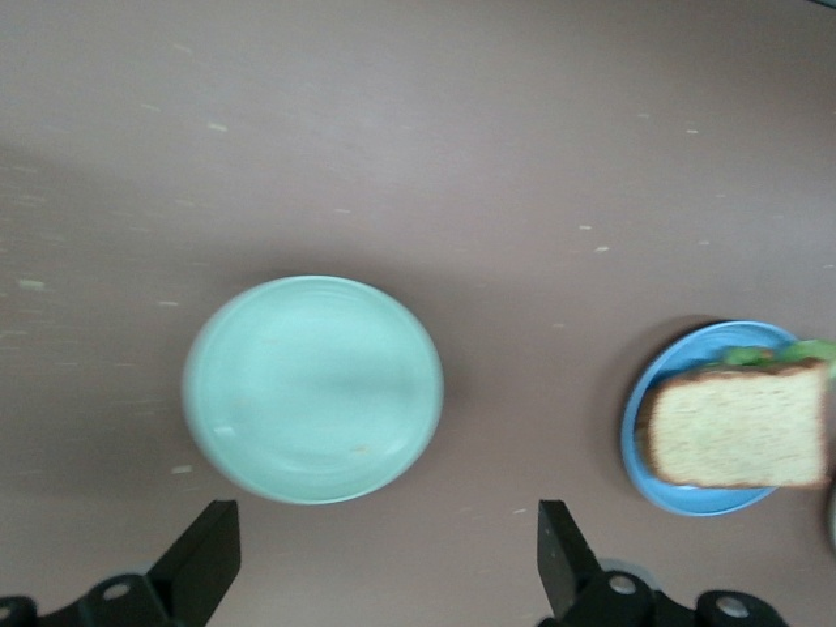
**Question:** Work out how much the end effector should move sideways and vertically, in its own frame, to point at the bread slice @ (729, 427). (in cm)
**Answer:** 29 to the right, 6 down

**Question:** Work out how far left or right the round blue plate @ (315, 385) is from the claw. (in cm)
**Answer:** 8 to the left

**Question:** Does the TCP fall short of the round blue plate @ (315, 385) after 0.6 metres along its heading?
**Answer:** No.

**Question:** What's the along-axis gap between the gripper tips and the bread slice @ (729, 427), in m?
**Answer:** 0.29

